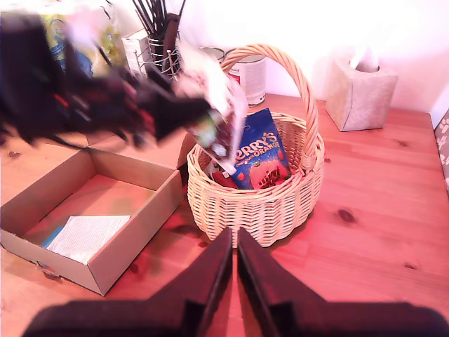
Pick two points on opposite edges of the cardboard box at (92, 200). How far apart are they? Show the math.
Real size ≈ 21.8 cm
Edges: (43, 270), (124, 156)
Size in pixels = √((124 − 43)² + (270 − 156)²) = 140 px
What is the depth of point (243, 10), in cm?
76.4
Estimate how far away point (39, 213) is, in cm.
54.0
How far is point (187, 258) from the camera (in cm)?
46.5
